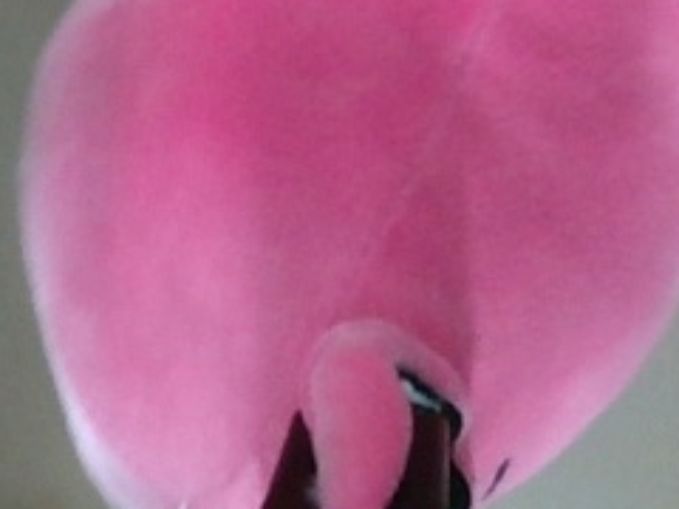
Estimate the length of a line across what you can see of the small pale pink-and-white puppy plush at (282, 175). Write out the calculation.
True size ≈ 11.0 cm
Opposite edges: (59, 29), (616, 393)
Size in pixels = √((616 − 59)² + (393 − 29)²) = 665 px
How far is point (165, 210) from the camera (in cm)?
16.6
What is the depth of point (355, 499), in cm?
12.8
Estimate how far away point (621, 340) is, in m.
0.171
